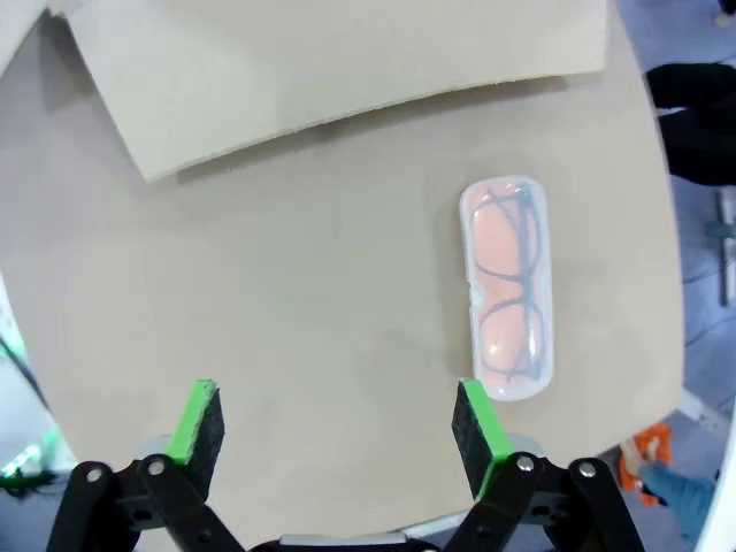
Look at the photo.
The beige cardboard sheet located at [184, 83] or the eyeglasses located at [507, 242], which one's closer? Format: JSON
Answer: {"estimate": "beige cardboard sheet"}
